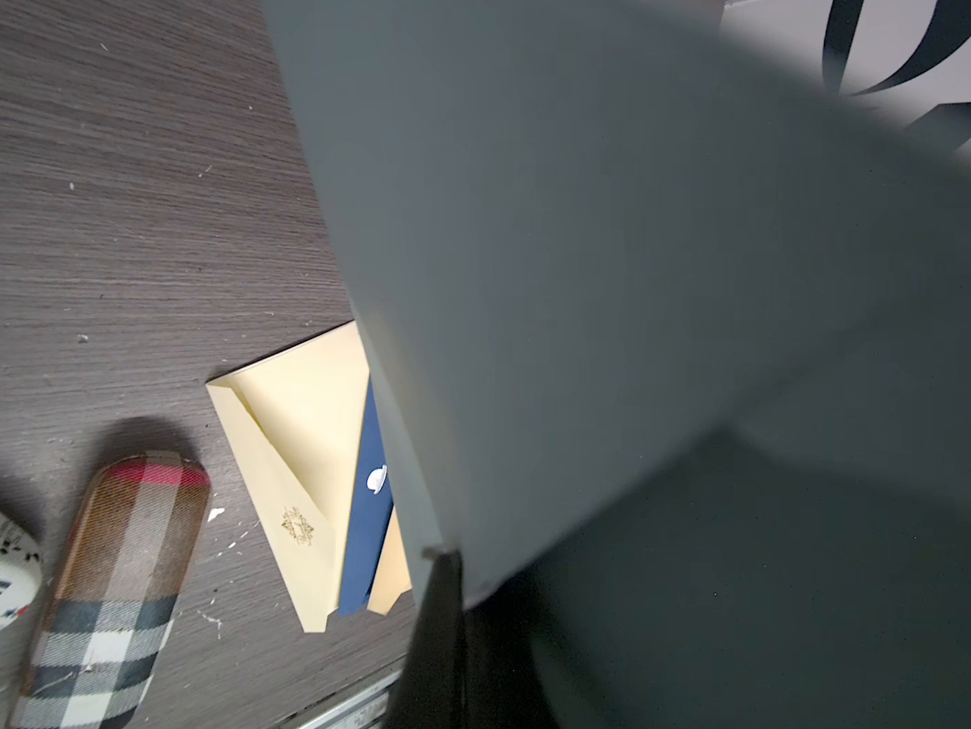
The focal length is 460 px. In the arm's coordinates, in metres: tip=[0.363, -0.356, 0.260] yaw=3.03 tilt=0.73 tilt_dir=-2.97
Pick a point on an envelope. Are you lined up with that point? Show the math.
Envelope: pixel (287, 402)
Going straight down, the gripper lands at: (191, 323)
Offset right in the image ~ 0.048 m
Offset up in the image ~ -0.061 m
Image right, in the arm's axes = (cos(yaw), sin(yaw)) = (cos(3.03), sin(3.03)) = (-0.994, 0.111)
Image up, in the arm's axes = (-sin(yaw), cos(yaw)) = (-0.111, -0.994)
Move = offset right * image right + offset up * image up = 0.048 * (-0.994, 0.111) + (-0.061) * (-0.111, -0.994) = (-0.041, 0.066) m
New position = tip + move = (0.363, -0.356) + (-0.041, 0.066) = (0.322, -0.290) m
Distance to move = sqrt((-0.041)**2 + 0.066**2) = 0.078 m
Lined up (within 0.02 m)? 0.078 >= 0.02, so no
